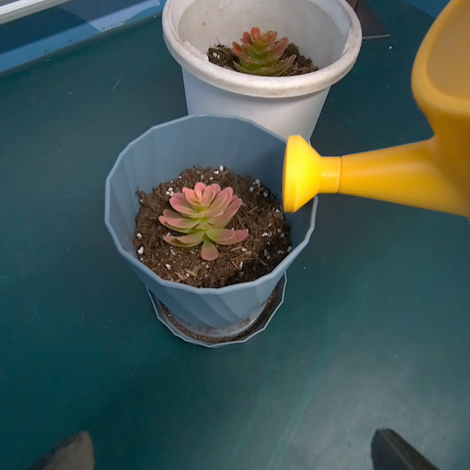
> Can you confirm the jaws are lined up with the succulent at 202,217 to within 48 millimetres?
yes
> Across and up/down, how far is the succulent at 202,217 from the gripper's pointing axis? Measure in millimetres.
22 millimetres left and 24 millimetres up
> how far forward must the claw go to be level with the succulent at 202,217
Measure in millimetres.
139 millimetres
